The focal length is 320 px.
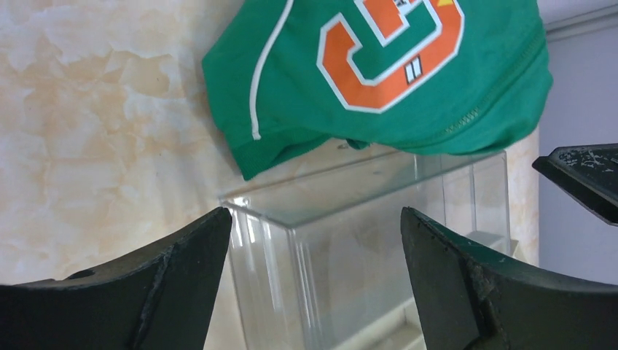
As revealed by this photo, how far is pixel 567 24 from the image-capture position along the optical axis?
561mm

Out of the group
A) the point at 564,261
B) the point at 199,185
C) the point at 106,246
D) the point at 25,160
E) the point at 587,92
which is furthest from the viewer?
the point at 564,261

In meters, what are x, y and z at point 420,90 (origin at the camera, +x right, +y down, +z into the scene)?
(0.070, -0.056, 0.206)

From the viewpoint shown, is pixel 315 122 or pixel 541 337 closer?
pixel 541 337

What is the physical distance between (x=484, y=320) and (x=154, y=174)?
0.678ft

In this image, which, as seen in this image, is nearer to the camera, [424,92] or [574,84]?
[424,92]

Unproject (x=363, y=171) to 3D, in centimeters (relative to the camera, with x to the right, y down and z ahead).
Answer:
(5.0, -0.3, 32.4)

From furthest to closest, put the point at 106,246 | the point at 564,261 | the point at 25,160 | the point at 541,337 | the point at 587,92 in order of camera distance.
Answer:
1. the point at 564,261
2. the point at 587,92
3. the point at 106,246
4. the point at 25,160
5. the point at 541,337

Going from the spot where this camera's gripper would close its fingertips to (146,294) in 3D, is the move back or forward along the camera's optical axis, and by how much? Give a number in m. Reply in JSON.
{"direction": "back", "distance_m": 0.073}

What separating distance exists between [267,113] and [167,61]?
7.7 centimetres

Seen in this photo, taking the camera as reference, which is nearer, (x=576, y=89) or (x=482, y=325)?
(x=482, y=325)

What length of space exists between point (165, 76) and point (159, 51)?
1.7cm

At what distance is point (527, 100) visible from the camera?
236 millimetres

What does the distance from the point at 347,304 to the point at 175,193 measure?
5.44 inches

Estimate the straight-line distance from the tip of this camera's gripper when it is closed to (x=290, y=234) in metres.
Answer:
0.019

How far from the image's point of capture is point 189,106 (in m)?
0.222

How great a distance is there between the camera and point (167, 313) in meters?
0.087

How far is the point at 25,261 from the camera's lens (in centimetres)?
17.7

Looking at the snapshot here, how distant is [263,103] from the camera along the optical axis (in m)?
0.207

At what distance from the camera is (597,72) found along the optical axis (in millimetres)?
551

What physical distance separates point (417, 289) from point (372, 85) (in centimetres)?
12.8

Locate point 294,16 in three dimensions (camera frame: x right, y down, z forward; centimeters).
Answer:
(-1.2, -9.7, 19.1)

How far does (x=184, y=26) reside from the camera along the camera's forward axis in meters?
0.217

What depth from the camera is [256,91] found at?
20.2 centimetres

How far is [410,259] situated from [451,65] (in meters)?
0.139

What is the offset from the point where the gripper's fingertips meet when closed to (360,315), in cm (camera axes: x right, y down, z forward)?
(2.9, 6.7, 4.4)

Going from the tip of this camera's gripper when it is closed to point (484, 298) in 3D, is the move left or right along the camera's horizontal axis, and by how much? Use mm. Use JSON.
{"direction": "right", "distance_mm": 41}
